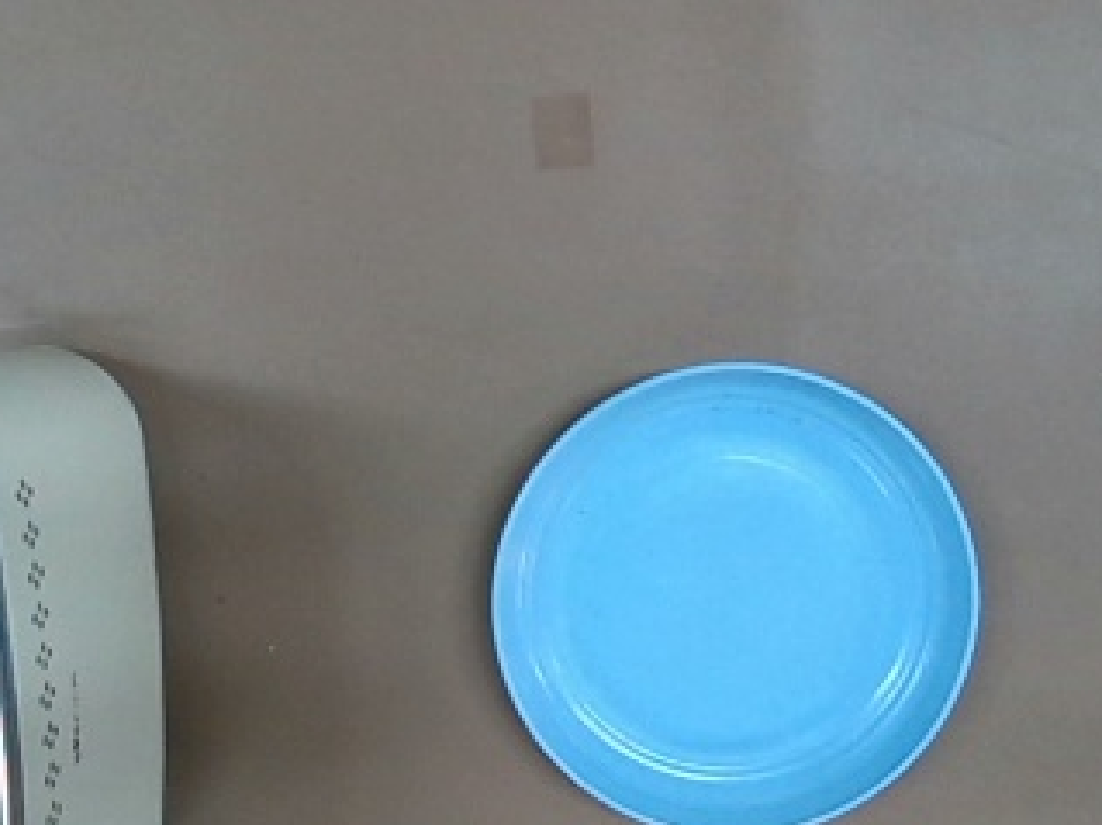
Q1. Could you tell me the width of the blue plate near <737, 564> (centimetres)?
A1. 19.8 cm

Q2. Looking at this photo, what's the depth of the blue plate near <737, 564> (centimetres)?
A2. 56.3 cm

